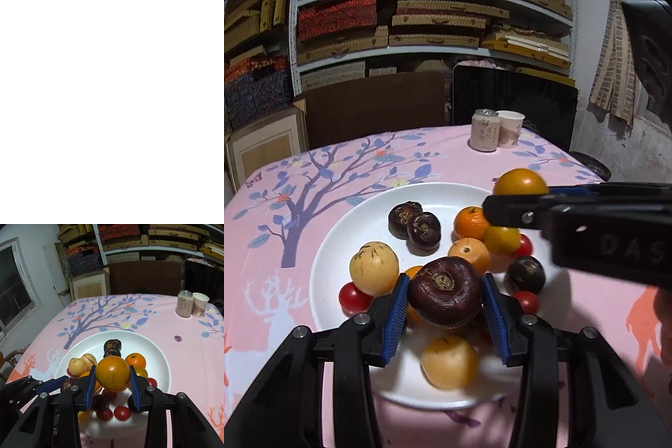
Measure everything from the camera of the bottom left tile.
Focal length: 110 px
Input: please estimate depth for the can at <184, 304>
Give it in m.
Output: 0.301 m
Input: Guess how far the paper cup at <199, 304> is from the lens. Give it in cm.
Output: 27.4 cm
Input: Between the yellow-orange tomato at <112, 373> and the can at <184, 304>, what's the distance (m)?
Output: 0.361 m
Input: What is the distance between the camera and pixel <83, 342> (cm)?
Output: 29.0 cm
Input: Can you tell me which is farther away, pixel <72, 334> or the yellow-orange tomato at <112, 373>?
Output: pixel <72, 334>
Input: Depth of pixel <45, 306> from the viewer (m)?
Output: 1.187 m
